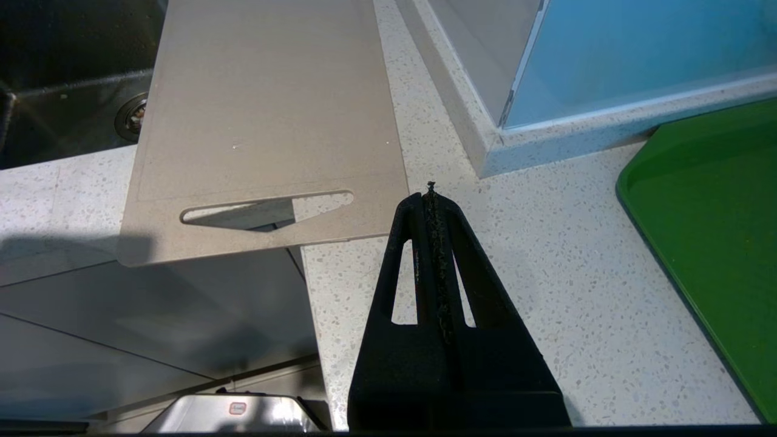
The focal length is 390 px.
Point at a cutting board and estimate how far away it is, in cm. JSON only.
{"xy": [271, 125], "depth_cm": 39.7}
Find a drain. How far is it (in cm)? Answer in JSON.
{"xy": [128, 122], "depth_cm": 66.6}
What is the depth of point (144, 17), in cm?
62.8
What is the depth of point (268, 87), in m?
0.420
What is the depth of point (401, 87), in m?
0.433
